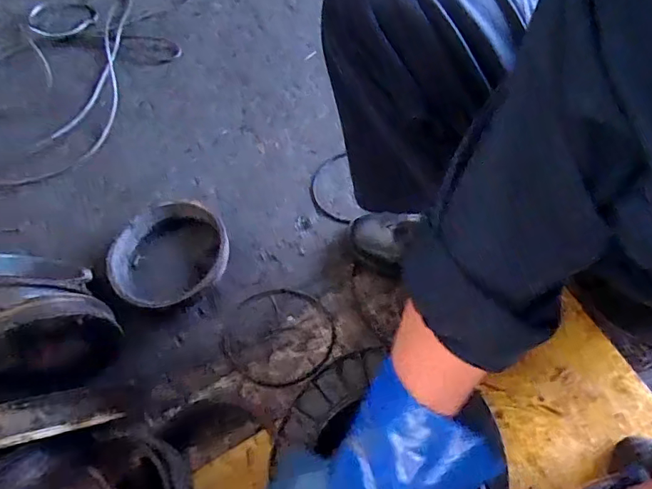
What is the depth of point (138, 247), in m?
0.694
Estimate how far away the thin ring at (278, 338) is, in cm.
68.6
